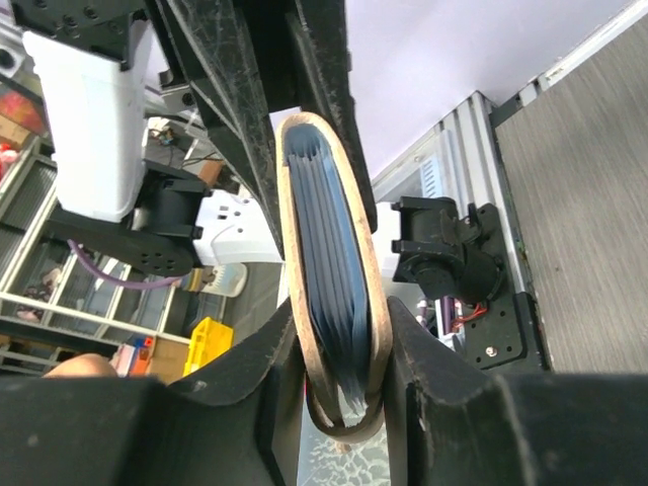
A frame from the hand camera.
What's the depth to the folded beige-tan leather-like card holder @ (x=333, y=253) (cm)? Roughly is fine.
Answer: 10 centimetres
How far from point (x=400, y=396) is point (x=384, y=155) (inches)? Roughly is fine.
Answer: 28 inches
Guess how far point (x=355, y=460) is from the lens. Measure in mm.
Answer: 580 millimetres
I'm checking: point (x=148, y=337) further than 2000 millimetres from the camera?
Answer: Yes
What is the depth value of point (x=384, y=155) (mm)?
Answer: 772 millimetres
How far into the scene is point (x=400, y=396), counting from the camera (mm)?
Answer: 81 millimetres
